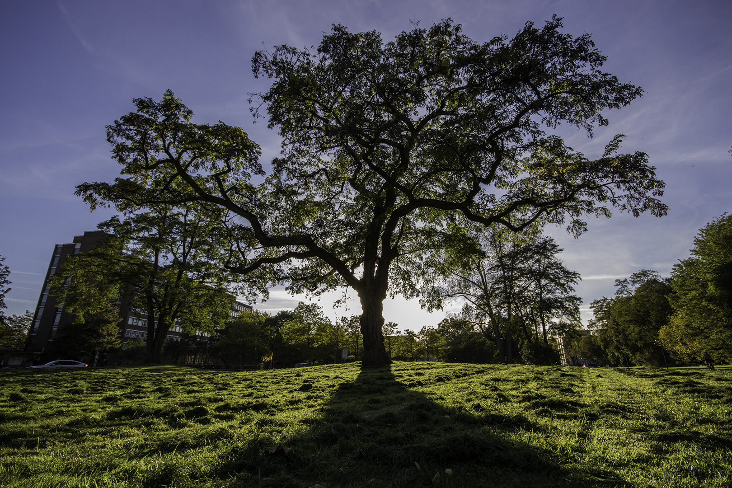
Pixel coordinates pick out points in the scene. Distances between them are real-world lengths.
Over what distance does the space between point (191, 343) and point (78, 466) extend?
268 ft

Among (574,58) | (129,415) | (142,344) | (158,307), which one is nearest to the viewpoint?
(129,415)

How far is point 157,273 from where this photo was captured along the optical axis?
2777 centimetres

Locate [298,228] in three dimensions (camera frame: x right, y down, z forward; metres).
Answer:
(-3.36, -0.76, 16.00)

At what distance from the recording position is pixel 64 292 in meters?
26.3

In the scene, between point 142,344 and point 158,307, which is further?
point 142,344

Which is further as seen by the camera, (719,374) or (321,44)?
(321,44)

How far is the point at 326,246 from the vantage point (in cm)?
1653

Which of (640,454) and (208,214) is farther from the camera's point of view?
(208,214)

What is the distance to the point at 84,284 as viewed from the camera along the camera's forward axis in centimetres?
2716

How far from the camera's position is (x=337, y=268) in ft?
53.4

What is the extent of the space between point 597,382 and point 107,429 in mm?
9758

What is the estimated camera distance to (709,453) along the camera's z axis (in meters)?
2.69

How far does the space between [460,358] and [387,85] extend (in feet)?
177

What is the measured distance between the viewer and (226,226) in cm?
1717

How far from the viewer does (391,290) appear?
1972 cm

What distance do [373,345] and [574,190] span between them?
11.6m

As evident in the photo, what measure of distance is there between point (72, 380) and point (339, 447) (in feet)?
44.0

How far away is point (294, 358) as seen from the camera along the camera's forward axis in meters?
66.8

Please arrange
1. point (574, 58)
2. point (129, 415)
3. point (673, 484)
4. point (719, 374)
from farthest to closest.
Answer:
point (574, 58)
point (719, 374)
point (129, 415)
point (673, 484)

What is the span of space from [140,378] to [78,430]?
9.48 meters

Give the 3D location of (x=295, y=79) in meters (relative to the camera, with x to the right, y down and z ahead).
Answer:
(-3.06, -7.12, 13.85)

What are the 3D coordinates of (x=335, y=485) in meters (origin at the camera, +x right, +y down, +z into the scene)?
(-0.21, 1.71, 2.26)
